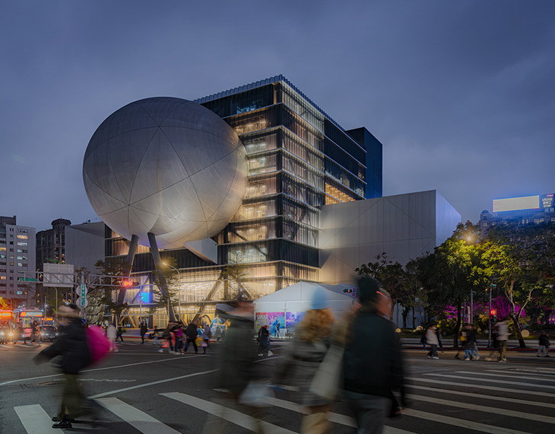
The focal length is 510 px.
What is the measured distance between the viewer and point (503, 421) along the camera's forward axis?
28.8 ft

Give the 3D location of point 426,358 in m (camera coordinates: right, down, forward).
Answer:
(7.30, 6.97, 25.05)

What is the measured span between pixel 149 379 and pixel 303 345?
1136 cm

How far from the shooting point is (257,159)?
7462 centimetres

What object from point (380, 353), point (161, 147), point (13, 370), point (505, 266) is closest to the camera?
point (380, 353)

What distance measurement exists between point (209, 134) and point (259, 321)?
105 ft

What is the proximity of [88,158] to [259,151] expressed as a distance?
23.9m

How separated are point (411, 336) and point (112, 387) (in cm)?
4516

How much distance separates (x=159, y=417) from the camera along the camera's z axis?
370 inches

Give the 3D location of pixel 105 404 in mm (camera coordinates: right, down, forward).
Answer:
(-3626, 3959, 10750)

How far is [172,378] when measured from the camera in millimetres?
15727

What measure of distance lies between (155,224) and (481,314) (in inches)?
1697

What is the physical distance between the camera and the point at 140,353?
29.2 meters

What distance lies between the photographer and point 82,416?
30.5 feet

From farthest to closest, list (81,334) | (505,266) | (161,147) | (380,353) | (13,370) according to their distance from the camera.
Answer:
(161,147) > (505,266) > (13,370) > (81,334) > (380,353)

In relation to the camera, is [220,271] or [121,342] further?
[220,271]

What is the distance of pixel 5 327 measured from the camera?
46.7 meters

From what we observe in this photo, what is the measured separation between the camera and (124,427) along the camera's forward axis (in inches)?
335

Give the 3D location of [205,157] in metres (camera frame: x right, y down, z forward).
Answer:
(-9.71, -7.96, 68.31)

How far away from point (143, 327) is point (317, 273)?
3997cm

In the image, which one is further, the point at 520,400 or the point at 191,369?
the point at 191,369

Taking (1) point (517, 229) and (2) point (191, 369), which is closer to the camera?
(2) point (191, 369)

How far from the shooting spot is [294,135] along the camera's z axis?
75188 millimetres
